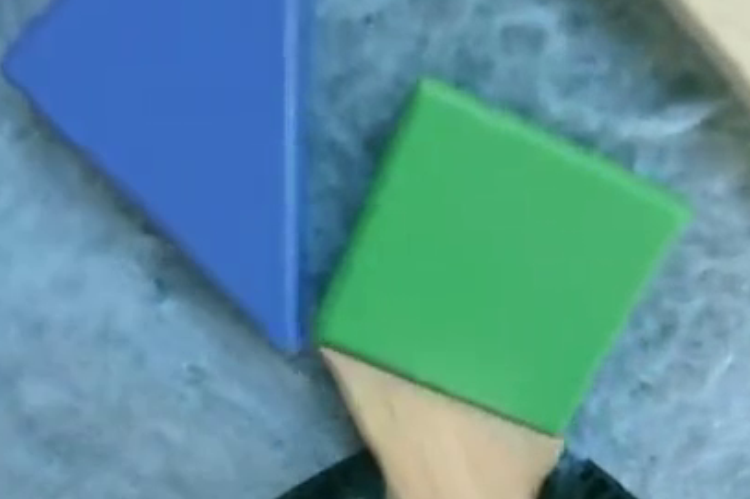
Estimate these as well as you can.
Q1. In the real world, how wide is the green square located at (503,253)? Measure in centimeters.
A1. Around 3.4 centimeters

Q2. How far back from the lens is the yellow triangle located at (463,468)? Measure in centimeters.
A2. Around 10.9 centimeters

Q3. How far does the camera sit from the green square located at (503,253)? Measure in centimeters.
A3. Around 9.8 centimeters

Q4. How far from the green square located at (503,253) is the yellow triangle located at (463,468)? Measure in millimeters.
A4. Around 30 millimeters

